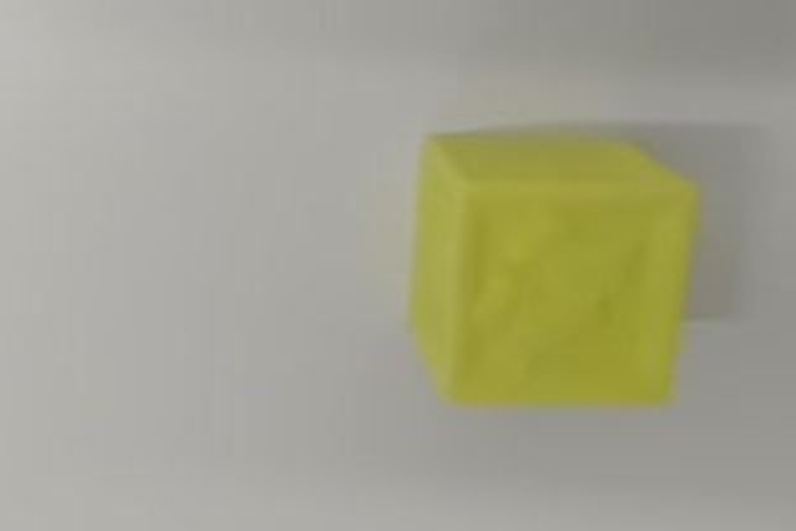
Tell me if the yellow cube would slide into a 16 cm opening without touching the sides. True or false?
True.
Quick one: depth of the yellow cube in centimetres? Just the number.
30.0
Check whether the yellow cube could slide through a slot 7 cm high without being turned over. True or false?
True.
